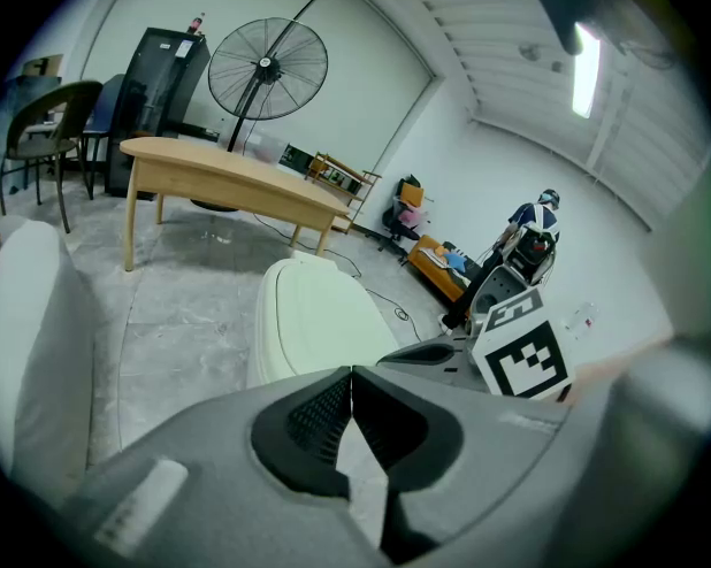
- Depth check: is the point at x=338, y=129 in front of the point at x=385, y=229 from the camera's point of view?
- yep
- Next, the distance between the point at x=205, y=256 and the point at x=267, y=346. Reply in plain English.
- Between the point at x=205, y=256 and the point at x=267, y=346, the distance is 82.1 cm.
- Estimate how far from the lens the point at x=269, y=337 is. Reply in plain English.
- The distance between the lens and the point at x=269, y=337 is 18.3 cm.
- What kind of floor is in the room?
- Grey, shiny tiled floor
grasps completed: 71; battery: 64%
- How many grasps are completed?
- 71 grasps
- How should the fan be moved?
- Hold it by its pole, and keep the cord clear so it doesn't snag.
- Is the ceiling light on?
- Yes, the ceiling light is glowing brightly.
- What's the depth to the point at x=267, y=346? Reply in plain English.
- By my estimate, the point at x=267, y=346 is 17.5 cm from the camera.
